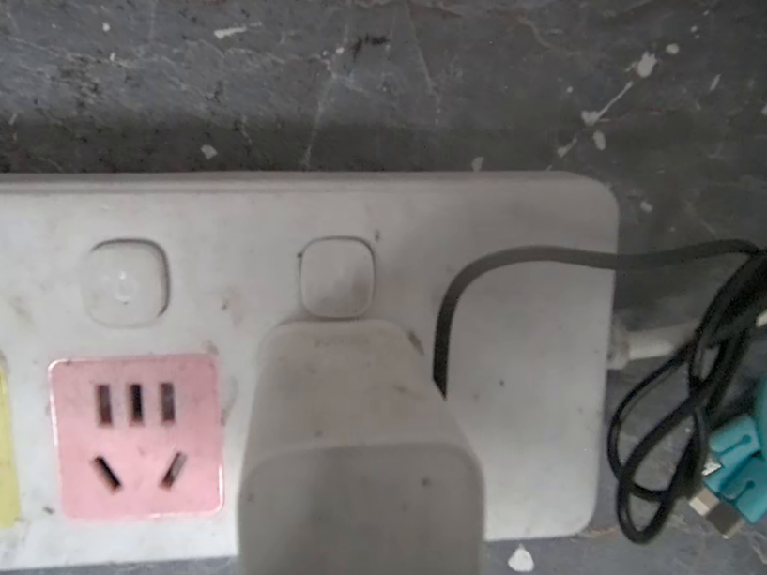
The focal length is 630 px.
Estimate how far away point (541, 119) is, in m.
0.158
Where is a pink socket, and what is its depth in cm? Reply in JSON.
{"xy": [137, 434], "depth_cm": 13.1}
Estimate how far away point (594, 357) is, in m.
0.138
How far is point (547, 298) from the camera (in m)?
0.134
